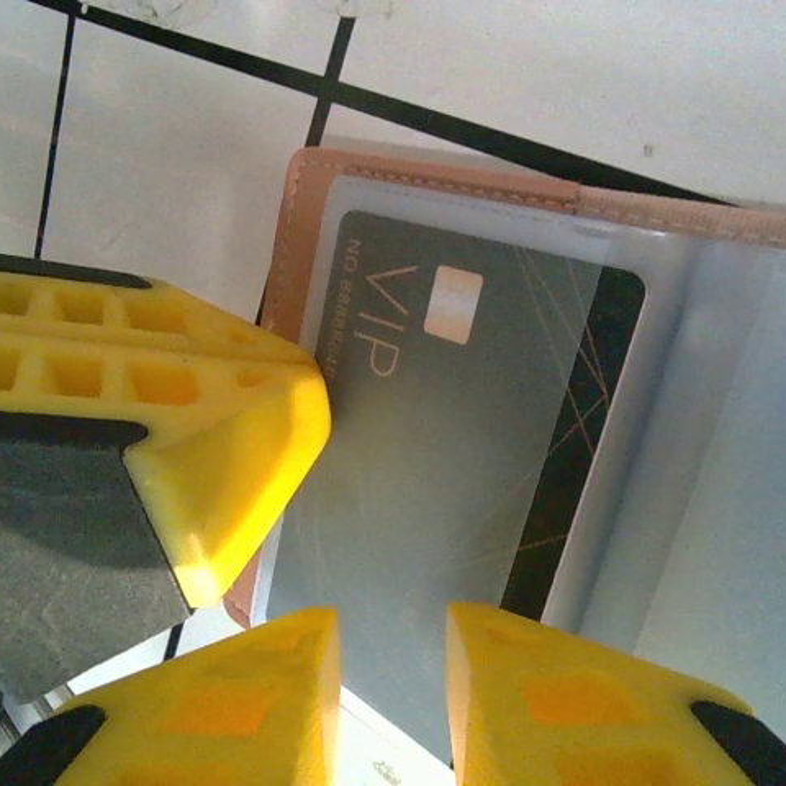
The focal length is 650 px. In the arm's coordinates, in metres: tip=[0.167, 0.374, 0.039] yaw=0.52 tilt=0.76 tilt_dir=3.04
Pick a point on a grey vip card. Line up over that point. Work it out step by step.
Grey vip card: pixel (459, 428)
Spot straight below the gripper: (462, 597)
Gap right in the image ≈ 0.000 m
Gap up in the image ≈ 0.029 m
Image right, in the arm's axes = (cos(yaw), sin(yaw)) = (cos(0.52), sin(0.52)) = (0.868, 0.497)
Image up, in the arm's axes = (-sin(yaw), cos(yaw)) = (-0.497, 0.868)
Move = gap right · image right + gap up · image up = 0.000 · (0.868, 0.497) + 0.029 · (-0.497, 0.868) = (-0.014, 0.025) m
New position = tip + move = (0.167, 0.374) + (-0.014, 0.025) = (0.153, 0.399) m
Length of the move = √((-0.014)² + 0.025²) = 0.029 m
Already lined up (within 0.02 m)? 0.029 ≥ 0.02, so no
